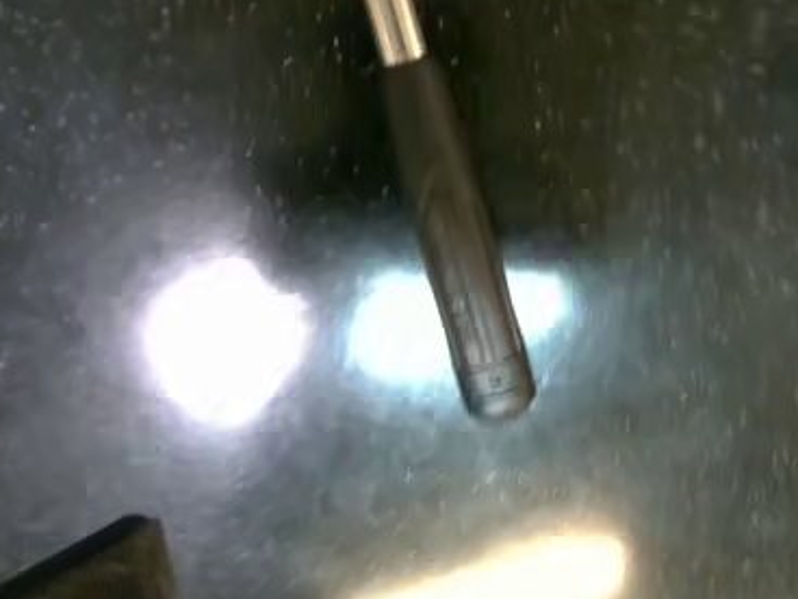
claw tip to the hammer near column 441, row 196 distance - 0.075m
